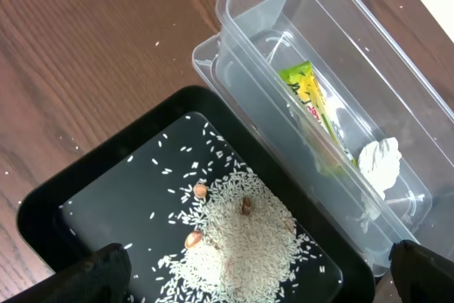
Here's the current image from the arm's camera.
<question>Fingertips to the black tray at (x=109, y=200), what's the distance in millimeters?</question>
<answer>About 215 mm</answer>
